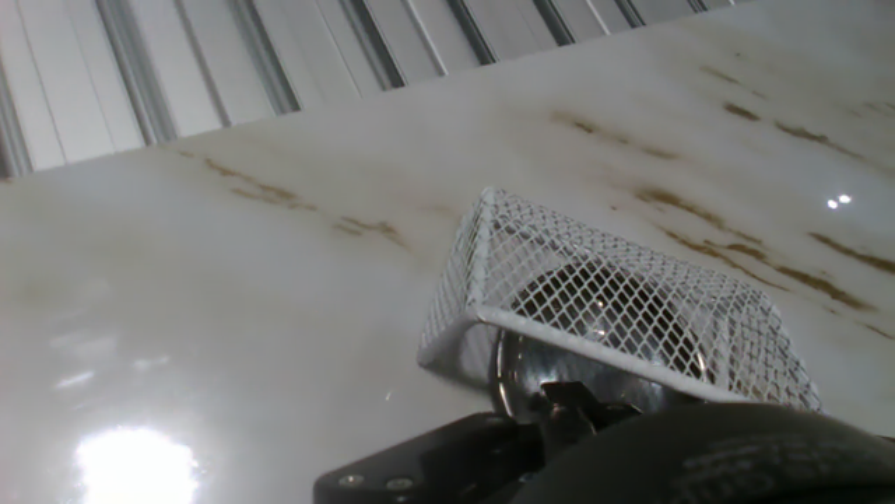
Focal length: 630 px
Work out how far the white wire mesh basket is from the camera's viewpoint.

23 cm

